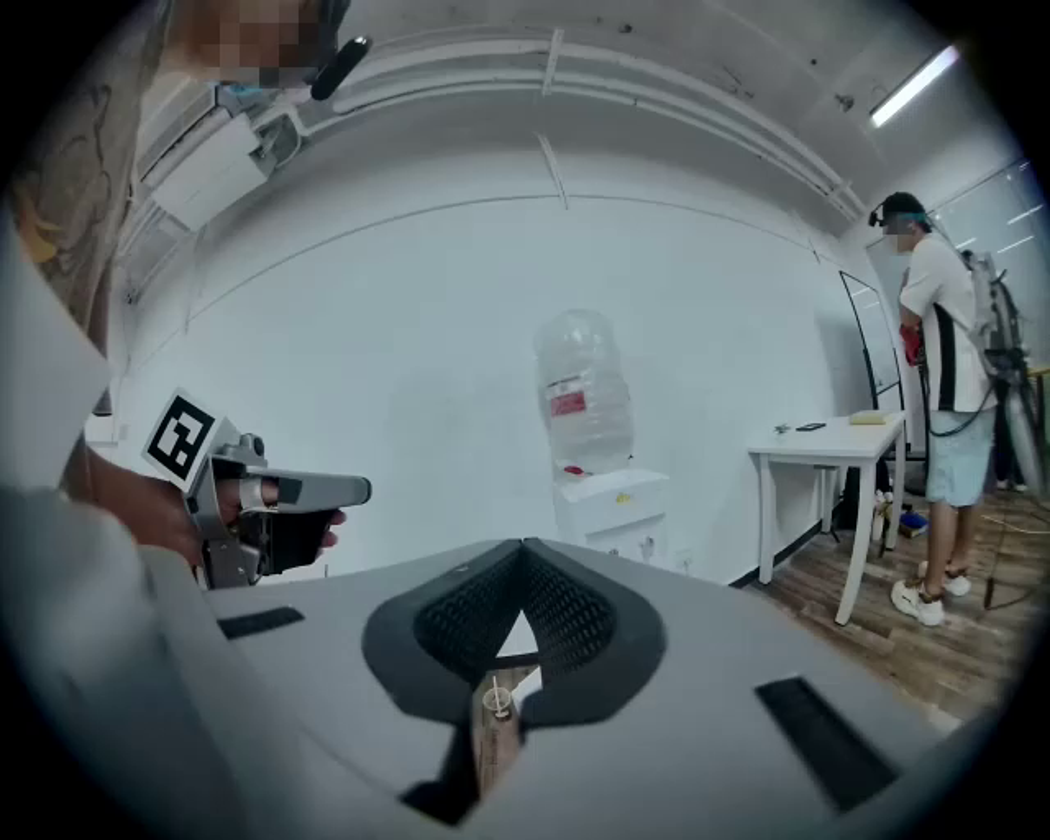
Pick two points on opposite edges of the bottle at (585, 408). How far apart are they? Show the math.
Real size ≈ 46.7 cm
Edge pixels: (567, 313), (599, 474)
Apparent size = √((599 − 567)² + (474 − 313)²) = 164 px
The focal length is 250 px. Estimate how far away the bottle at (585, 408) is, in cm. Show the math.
Distance from the camera = focal length × real size ÷ apparent size = 250 × 46.7 ÷ 164 = 71.2 cm
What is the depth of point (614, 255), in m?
1.009
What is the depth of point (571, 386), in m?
0.680
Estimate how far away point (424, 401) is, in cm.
87.9
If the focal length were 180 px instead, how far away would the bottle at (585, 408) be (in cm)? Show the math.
Distance from the camera = focal length × real size ÷ apparent size = 180 × 46.7 ÷ 164 = 51.3 cm
